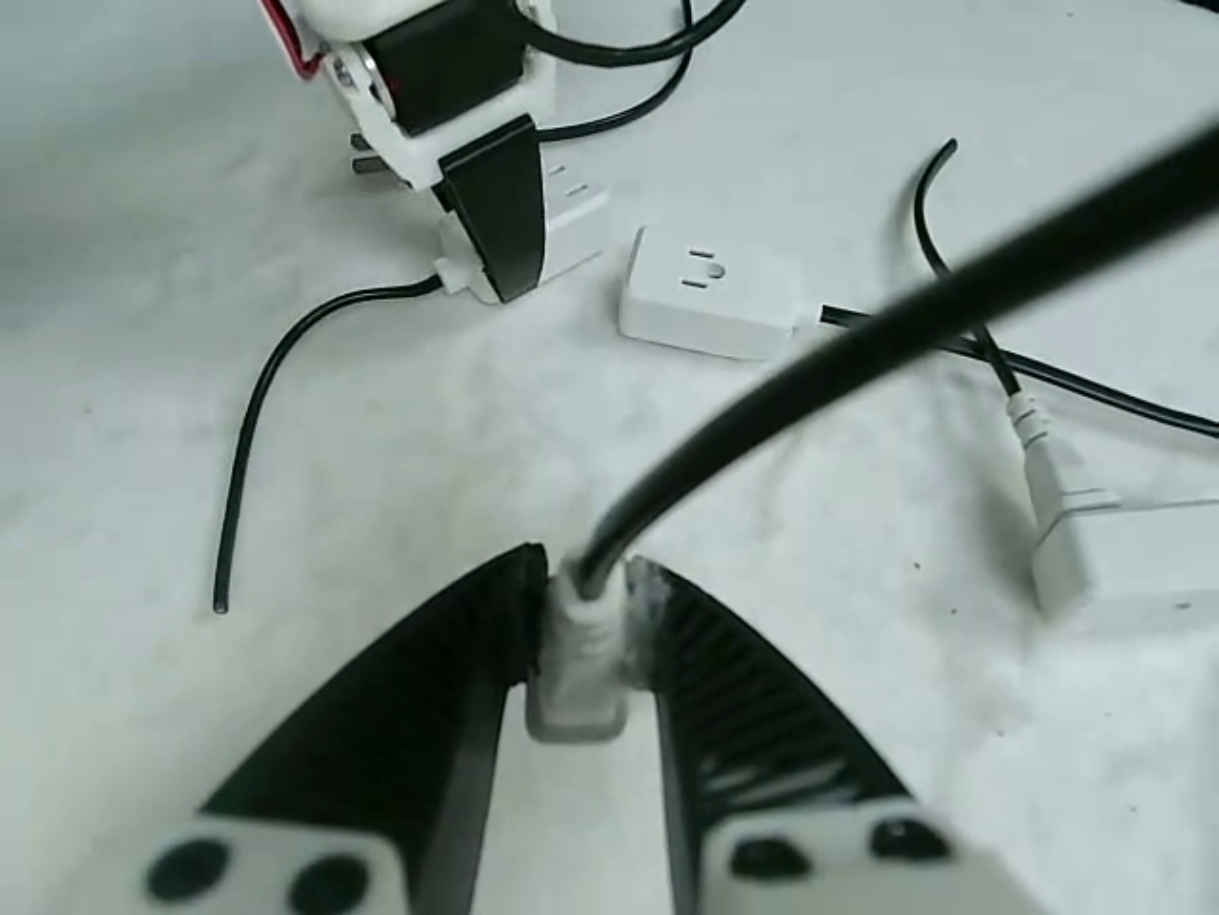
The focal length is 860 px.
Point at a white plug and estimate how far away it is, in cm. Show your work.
Location: (720, 296)
Edge pixels: (628, 277), (798, 313)
Span in pixels = sqrt((798 - 628)^2 + (313 - 277)^2) = 174 px
Actual span: about 5.0 cm
Depth = focal length * actual span / span in pixels = 860 * 5.0 / 174 = 24.7 cm
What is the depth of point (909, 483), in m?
0.235
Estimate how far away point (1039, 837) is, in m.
0.185
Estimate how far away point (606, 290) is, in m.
0.278
